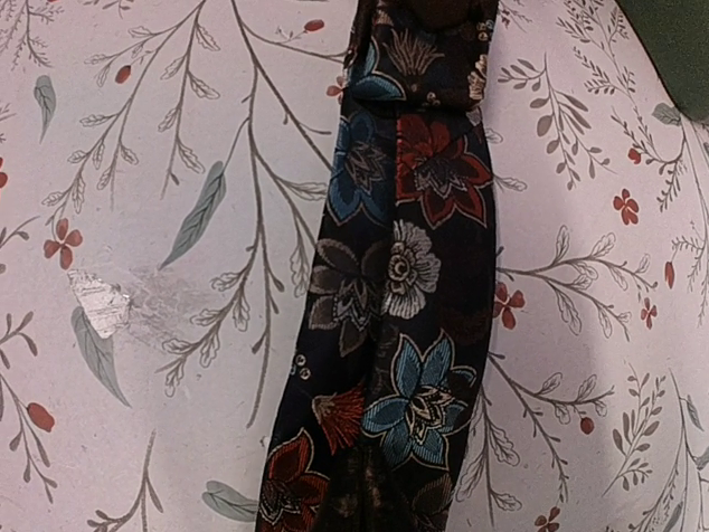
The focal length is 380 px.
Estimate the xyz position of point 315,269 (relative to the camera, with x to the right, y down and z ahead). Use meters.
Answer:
(-0.010, 0.001, 0.099)

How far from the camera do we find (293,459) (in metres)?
0.091

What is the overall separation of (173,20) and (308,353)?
0.427 ft

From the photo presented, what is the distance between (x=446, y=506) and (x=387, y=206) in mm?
89

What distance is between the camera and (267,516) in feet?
0.286

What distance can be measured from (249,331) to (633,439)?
151 millimetres

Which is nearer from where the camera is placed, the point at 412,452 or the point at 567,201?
the point at 412,452

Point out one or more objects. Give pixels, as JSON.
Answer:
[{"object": "tie", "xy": [399, 312]}]

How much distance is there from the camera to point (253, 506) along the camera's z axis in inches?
3.57

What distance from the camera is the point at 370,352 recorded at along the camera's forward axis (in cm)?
9.7

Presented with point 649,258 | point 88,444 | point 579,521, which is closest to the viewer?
point 88,444

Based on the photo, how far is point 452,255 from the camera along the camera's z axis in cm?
10.1

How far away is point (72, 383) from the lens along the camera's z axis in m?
0.087

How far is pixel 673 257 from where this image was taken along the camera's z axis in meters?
0.134

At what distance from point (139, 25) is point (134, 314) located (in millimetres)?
110

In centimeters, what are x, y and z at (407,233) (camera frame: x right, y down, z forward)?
(1.4, -0.9, 10.0)

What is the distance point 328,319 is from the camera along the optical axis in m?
0.097

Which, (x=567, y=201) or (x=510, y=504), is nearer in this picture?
(x=510, y=504)
